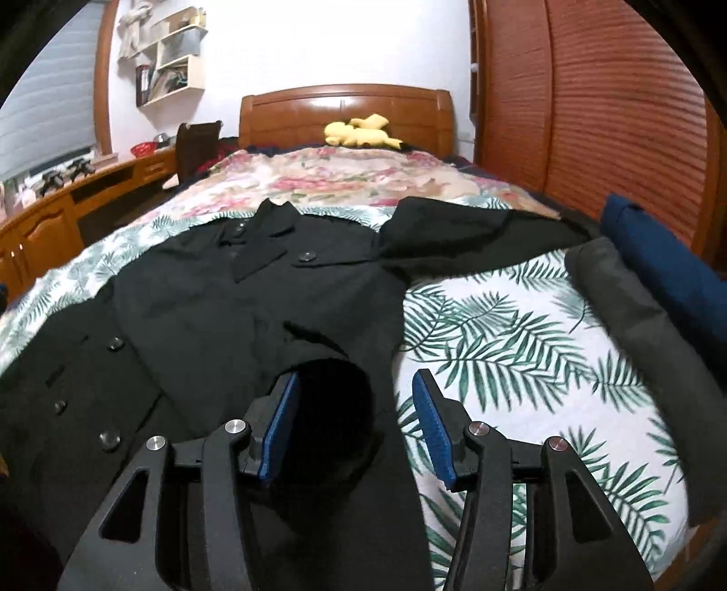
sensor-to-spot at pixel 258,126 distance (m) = 1.58
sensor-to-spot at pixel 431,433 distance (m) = 0.08
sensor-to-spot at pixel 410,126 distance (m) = 1.56
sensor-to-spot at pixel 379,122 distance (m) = 1.50
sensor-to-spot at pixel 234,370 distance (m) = 0.21
